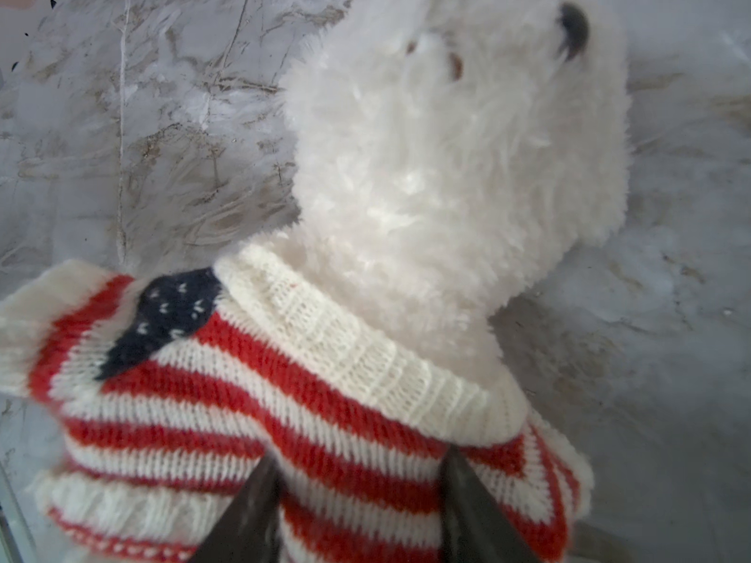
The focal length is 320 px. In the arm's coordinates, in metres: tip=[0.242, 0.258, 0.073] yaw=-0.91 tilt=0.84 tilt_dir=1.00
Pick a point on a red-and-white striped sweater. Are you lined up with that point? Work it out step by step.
Red-and-white striped sweater: at (282, 379)
Spot straight below the gripper: (358, 460)
Error right in the image ~ -0.012 m
Error up in the image ~ 0.022 m
Image right, in the arm's axes = (cos(yaw), sin(yaw)) = (cos(-0.91), sin(-0.91)) = (0.614, -0.790)
Image up, in the arm's axes = (-sin(yaw), cos(yaw)) = (0.790, 0.614)
Move = error right * image right + error up * image up = -0.012 * (0.614, -0.790) + 0.022 * (0.790, 0.614) = (0.010, 0.023) m
Goal = tip + move = (0.242, 0.258) + (0.010, 0.023) = (0.252, 0.281) m
Length of the move = sqrt(0.010**2 + 0.023**2) = 0.025 m
Lined up (within 0.02 m)? 0.025 >= 0.02, so no
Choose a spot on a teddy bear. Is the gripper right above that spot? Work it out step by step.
Teddy bear: at (317, 353)
Spot straight below the gripper: (358, 460)
Error right in the image ~ -0.003 m
Error up in the image ~ 0.027 m
Image right, in the arm's axes = (cos(yaw), sin(yaw)) = (cos(-0.91), sin(-0.91)) = (0.614, -0.790)
Image up, in the arm's axes = (-sin(yaw), cos(yaw)) = (0.790, 0.614)
Move = error right * image right + error up * image up = -0.003 * (0.614, -0.790) + 0.027 * (0.790, 0.614) = (0.019, 0.019) m
Goal = tip + move = (0.242, 0.258) + (0.019, 0.019) = (0.261, 0.277) m
Length of the move = sqrt(0.019**2 + 0.019**2) = 0.027 m
Lined up (within 0.02 m)? 0.027 >= 0.02, so no
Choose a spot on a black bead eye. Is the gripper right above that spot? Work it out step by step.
Black bead eye: at (573, 20)
Spot straight below the gripper: (358, 460)
Error right in the image ~ 0.066 m
Error up in the image ~ 0.098 m
Image right, in the arm's axes = (cos(yaw), sin(yaw)) = (cos(-0.91), sin(-0.91)) = (0.614, -0.790)
Image up, in the arm's axes = (-sin(yaw), cos(yaw)) = (0.790, 0.614)
Move = error right * image right + error up * image up = 0.066 * (0.614, -0.790) + 0.098 * (0.790, 0.614) = (0.118, 0.008) m
Goal = tip + move = (0.242, 0.258) + (0.118, 0.008) = (0.360, 0.266) m
Length of the move = sqrt(0.118**2 + 0.008**2) = 0.118 m
Lined up (within 0.02 m)? 0.118 >= 0.02, so no
